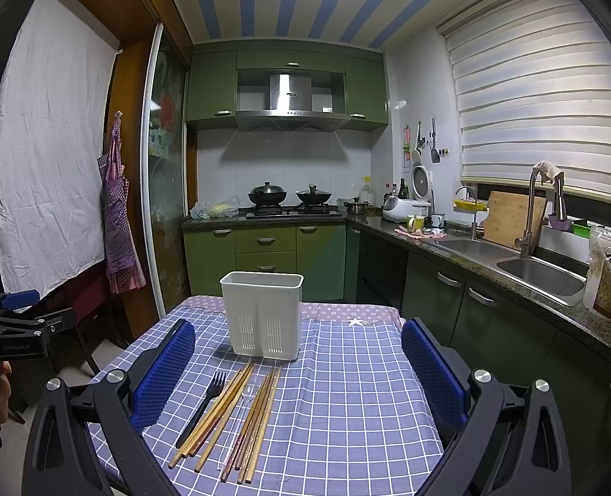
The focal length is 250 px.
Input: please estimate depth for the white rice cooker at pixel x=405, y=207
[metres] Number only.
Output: 1.59
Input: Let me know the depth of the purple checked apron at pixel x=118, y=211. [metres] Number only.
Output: 1.08
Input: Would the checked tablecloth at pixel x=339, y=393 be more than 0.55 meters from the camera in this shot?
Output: Nope
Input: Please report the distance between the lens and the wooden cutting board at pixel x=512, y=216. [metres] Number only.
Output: 0.97
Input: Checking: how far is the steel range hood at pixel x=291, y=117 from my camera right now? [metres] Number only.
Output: 1.83
